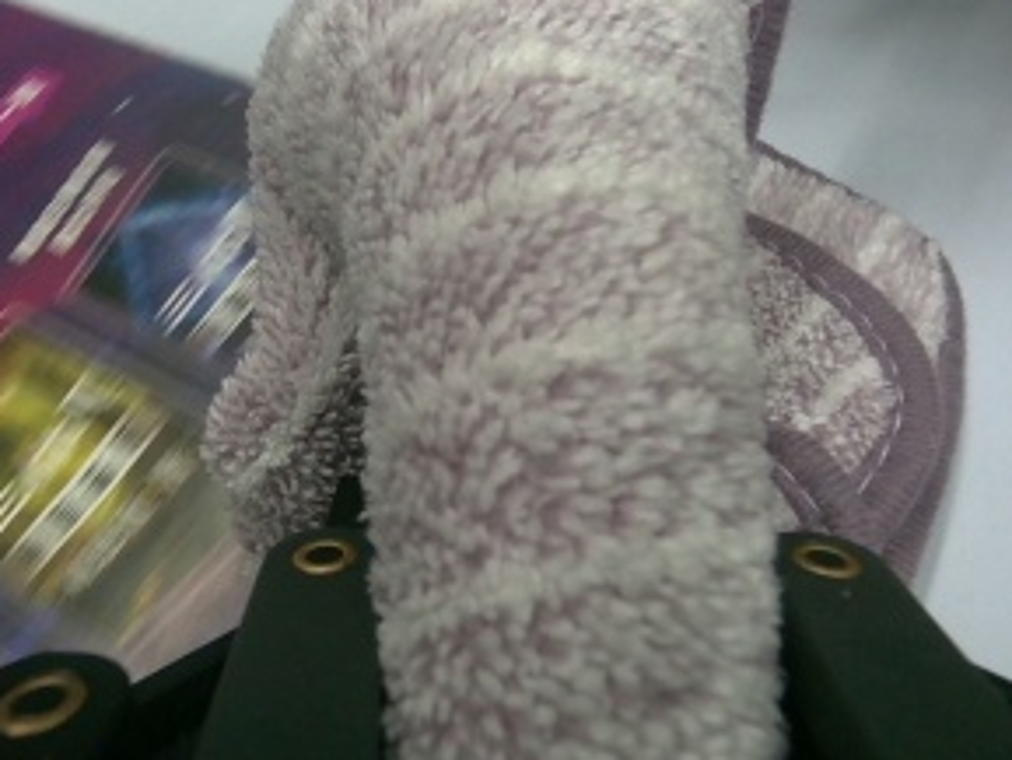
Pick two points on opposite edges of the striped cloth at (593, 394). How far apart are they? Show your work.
True span ≈ 11.6 cm
Endpoints: (222, 394), (957, 394)
Span in pixels = 957 - 222 = 735 px
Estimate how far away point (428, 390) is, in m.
0.066
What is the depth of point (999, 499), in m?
0.119
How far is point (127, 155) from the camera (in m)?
0.162
